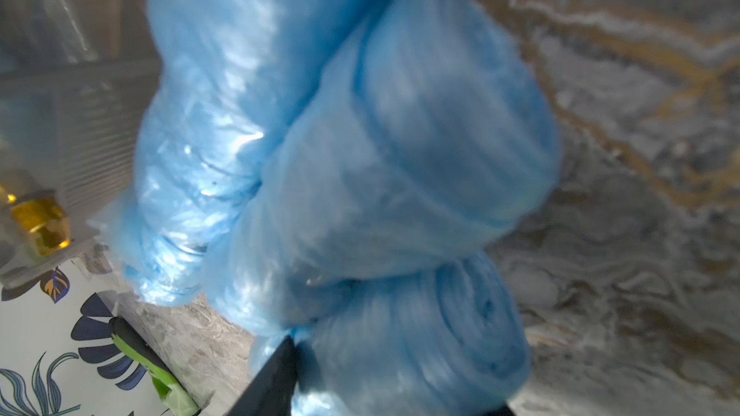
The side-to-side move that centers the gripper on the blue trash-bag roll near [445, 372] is 1.5 centimeters right.
